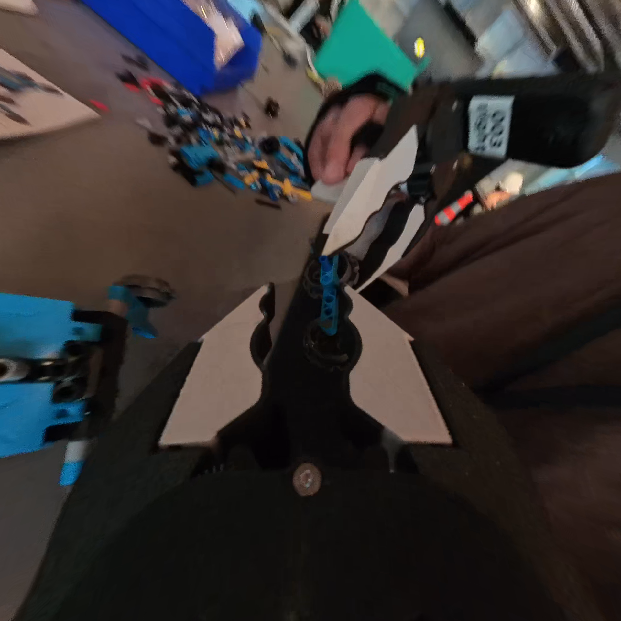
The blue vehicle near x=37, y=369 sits 99 mm from the camera.
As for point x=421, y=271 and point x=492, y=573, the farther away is point x=421, y=271.
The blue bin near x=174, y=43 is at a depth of 410 mm.
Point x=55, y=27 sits 342 mm from the camera.
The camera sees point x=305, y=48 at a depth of 1226 mm.
